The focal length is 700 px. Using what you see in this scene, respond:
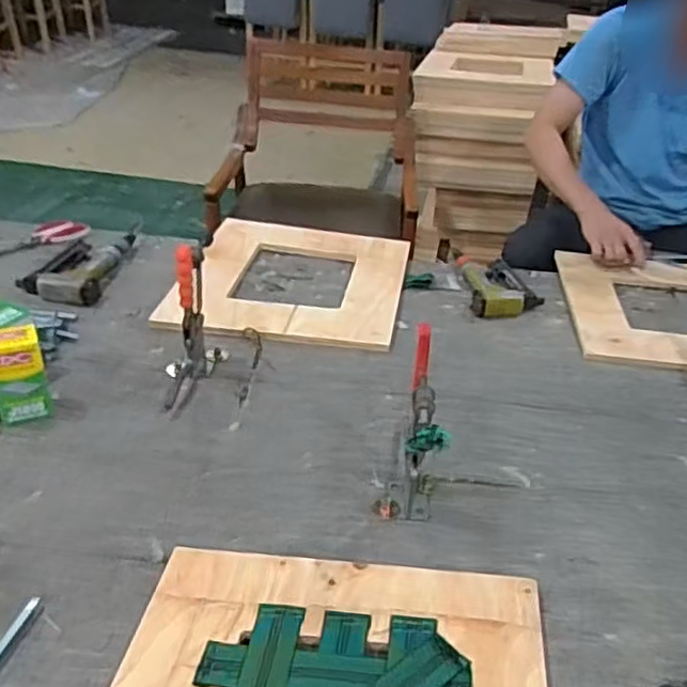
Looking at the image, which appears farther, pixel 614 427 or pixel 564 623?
pixel 614 427

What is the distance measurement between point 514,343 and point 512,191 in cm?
116.6

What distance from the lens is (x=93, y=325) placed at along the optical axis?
119.6cm

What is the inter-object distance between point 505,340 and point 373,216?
0.892 metres

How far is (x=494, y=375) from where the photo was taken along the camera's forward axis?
1.108 m

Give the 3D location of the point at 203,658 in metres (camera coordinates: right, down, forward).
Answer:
(-0.132, 0.301, 0.671)

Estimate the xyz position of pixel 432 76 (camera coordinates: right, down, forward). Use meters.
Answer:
(0.268, -0.791, 2.106)

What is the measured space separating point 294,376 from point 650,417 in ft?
1.785

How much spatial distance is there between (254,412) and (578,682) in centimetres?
56.2

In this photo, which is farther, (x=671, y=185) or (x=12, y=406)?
(x=671, y=185)

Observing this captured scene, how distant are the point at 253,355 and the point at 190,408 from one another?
0.162 meters

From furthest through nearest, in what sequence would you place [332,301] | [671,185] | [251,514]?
1. [671,185]
2. [332,301]
3. [251,514]

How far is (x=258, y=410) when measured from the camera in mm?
1027

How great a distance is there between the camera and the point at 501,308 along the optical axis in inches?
49.86

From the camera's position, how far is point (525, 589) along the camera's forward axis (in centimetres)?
73.8

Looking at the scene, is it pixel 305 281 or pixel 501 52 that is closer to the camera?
pixel 305 281

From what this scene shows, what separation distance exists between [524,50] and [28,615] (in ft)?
7.286

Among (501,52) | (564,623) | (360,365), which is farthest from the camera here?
(501,52)

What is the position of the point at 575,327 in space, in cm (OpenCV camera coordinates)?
(42.4, -2.9, 124.4)

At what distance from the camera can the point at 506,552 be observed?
0.808m

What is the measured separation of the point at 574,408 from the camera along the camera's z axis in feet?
3.393

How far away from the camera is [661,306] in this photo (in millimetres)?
1317

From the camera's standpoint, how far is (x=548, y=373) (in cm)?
112.7
